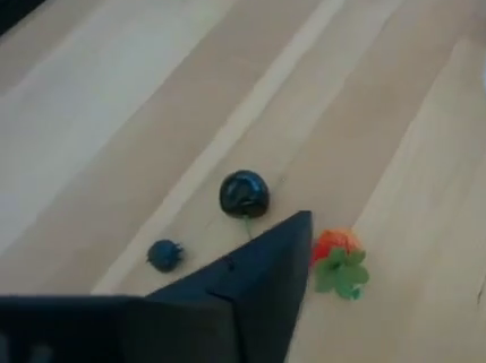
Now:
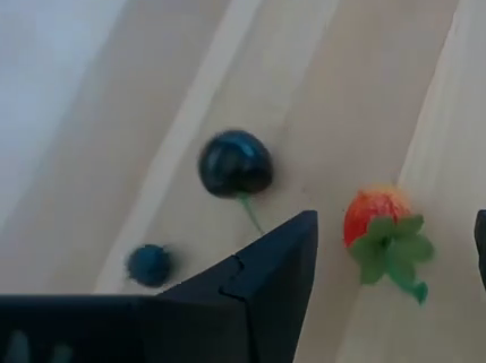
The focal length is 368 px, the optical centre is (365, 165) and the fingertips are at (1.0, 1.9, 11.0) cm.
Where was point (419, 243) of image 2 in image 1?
[359, 271]
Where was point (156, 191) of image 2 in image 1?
[179, 202]
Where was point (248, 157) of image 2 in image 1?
[255, 191]
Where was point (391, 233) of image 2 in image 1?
[343, 260]
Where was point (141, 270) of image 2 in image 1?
[159, 256]
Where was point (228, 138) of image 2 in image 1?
[243, 175]
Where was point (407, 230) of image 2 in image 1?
[353, 260]
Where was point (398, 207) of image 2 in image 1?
[350, 244]
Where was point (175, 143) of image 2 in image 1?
[199, 170]
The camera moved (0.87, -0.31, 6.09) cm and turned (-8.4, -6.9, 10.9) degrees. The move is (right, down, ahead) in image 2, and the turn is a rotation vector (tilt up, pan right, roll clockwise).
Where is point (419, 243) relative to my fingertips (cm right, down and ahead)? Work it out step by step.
Same point in image 1: (359, 271)
Lens distortion: small
Corrected for the turn = (359, 271) rotated by (8.4, 6.9, -10.9) degrees = (417, 211)
Shift in y = 211 − 243 = -32 px
Pixels from centre = 211 − 165 = 46 px
Depth = (focal length × move down − pixels from centre × move ahead) ÷ shift = (368 × (-0.31) − 46 × 6.09) ÷ (-32) = (-114.08 − 280.14) ÷ (-32) = -394.22 ÷ (-32) = 12.3 cm
Right of the camera = (x − centre x) × depth ÷ focal length = (419 − 365) × 12.3 ÷ 368 = 1.8 cm
Down from the camera = (y − centre y) × depth ÷ focal length = (243 − 165) × 12.3 ÷ 368 = 2.6 cm
Offset = (right, down, depth) − fingertips = (1.8, 2.6, 12.3) − (1.0, 1.9, 11.0) = (0.8, 0.7, 1.3) cm
Between the fingers? maybe
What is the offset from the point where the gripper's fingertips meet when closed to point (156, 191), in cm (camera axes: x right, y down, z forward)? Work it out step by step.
Same point in image 1: (179, 202)
Lens distortion: small
Corrected for the turn = (179, 202) rotated by (8.4, 6.9, -10.9) degrees = (238, 176)
Shift in x = 238 − 156 = 82 px
Pixels from centre = 238 − 365 = -127 px
Depth = (focal length × move right − pixels from centre × move ahead) ÷ shift = (368 × 0.87 − (-127) × 6.09) ÷ 82 = (320.16 − (-773.43)) ÷ 82 = 1093.59 ÷ 82 = 13.3 cm
Right of the camera = (x − centre x) × depth ÷ focal length = (156 − 365) × 13.3 ÷ 368 = -7.6 cm
Down from the camera = (y − centre y) × depth ÷ focal length = (191 − 165) × 13.3 ÷ 368 = 0.9 cm
Offset = (right, down, depth) − fingertips = (-7.6, 0.9, 13.3) − (1.0, 1.9, 11.0) = (-8.6, -1.0, 2.3) cm
Between the fingers? no
